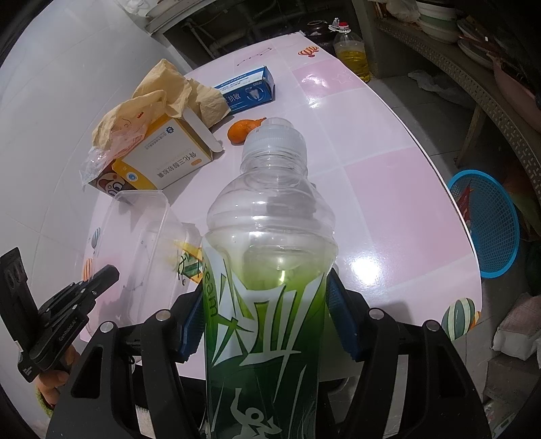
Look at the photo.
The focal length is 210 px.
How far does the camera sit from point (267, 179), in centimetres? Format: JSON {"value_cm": 9.6}
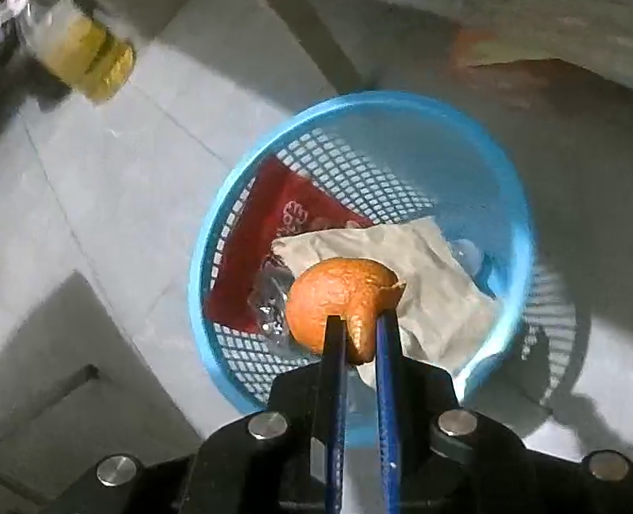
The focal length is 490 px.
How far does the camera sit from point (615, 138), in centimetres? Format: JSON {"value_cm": 44.6}
